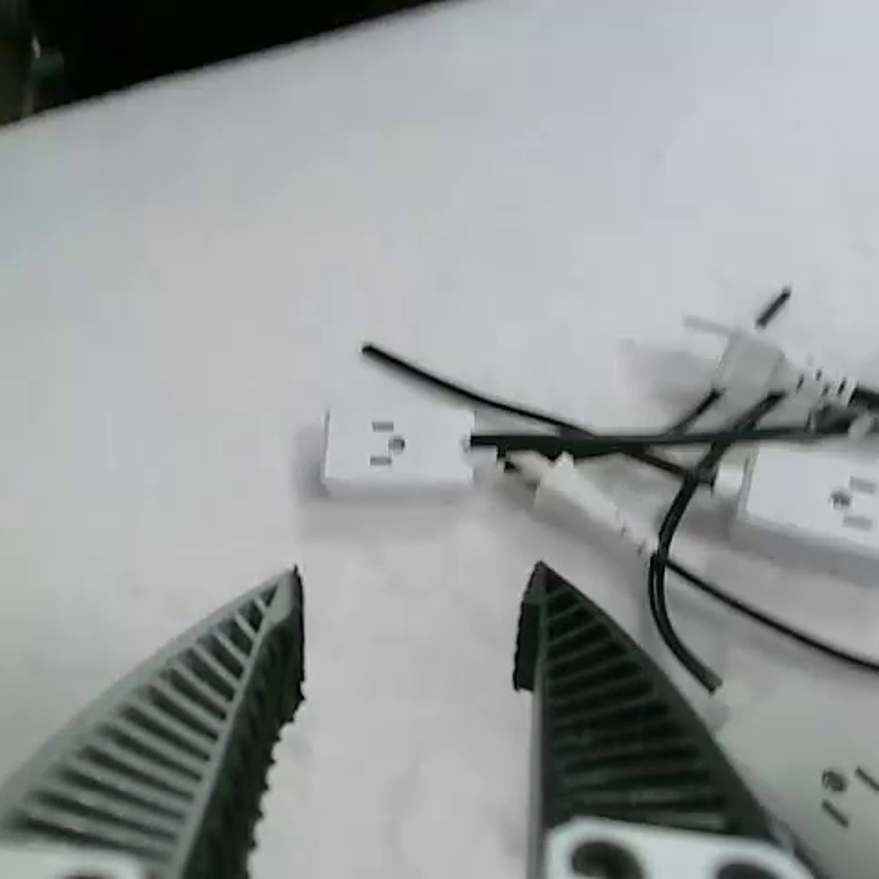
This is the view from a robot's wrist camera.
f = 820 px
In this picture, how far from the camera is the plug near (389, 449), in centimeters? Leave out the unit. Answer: 26.5
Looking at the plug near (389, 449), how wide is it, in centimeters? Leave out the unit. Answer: 2.9
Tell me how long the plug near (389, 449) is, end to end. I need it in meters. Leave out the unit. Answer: 0.046
